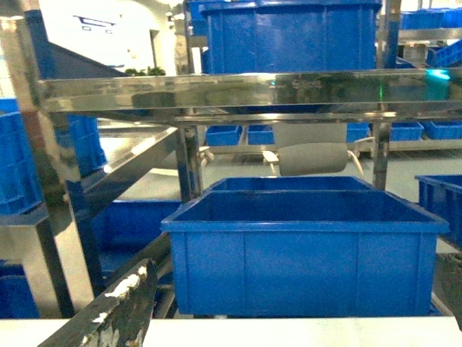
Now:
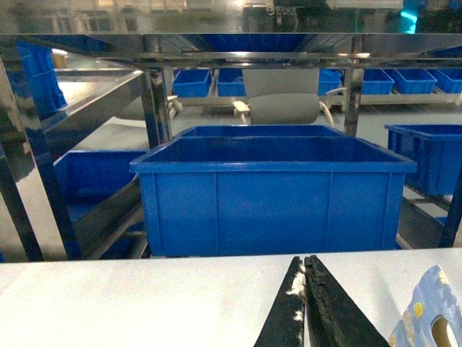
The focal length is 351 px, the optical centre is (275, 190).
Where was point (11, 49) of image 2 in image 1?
[62, 118]
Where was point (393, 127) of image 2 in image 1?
[423, 179]
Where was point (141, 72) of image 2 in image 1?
[176, 129]
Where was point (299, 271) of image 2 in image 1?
on the gripper
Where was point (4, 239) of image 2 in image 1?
[41, 295]
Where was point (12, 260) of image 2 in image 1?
[46, 316]
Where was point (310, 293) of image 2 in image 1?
on the gripper
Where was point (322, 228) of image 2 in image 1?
[352, 289]
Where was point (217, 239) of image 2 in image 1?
[243, 298]
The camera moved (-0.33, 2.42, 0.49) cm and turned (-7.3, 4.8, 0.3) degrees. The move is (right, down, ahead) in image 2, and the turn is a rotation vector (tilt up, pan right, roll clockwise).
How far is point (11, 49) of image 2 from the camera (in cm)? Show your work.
In image 1: (62, 118)
Lens distortion: too large to triangulate
Depth ≈ 42.0 cm
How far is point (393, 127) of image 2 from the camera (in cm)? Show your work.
In image 1: (423, 179)
Lens distortion: small
Corrected for the turn = (423, 179) rotated by (7.3, -4.8, -0.3) degrees = (391, 134)
Shift in y = 134 - 127 = 7 px, too small to triangulate
Depth ≈ 114.0 cm
